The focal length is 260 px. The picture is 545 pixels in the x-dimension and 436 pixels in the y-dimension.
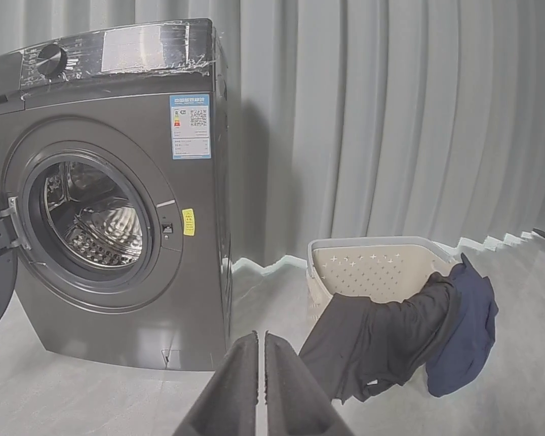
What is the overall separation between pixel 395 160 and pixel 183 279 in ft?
3.268

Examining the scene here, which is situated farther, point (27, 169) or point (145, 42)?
point (27, 169)

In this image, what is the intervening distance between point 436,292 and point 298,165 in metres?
0.739

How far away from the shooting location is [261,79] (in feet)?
2.903

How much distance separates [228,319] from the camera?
25.93 inches

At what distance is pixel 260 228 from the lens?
43.83 inches

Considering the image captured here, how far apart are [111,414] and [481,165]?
6.122 ft

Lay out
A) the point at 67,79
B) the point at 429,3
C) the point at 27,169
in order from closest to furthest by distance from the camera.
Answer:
the point at 67,79
the point at 27,169
the point at 429,3

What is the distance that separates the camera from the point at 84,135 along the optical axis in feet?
1.331

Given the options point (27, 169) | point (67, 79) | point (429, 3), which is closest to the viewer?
point (67, 79)

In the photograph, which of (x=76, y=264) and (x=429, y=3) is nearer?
(x=76, y=264)

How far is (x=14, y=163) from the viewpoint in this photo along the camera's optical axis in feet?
1.323

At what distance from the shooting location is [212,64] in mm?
380

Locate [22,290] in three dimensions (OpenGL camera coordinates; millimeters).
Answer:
(-669, -212, -520)

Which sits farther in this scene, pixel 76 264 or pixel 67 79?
pixel 76 264

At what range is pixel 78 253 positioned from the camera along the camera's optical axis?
1.919 feet

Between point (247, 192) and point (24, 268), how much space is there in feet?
2.679

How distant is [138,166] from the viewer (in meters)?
0.440

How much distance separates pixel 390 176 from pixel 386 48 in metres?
0.548

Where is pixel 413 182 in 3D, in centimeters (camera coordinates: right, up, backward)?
(67.0, 16.2, -116.3)

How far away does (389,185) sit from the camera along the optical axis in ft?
3.738

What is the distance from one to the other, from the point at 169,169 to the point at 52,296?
0.488m

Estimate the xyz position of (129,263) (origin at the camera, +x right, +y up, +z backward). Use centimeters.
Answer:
(-36.9, -12.3, -62.5)
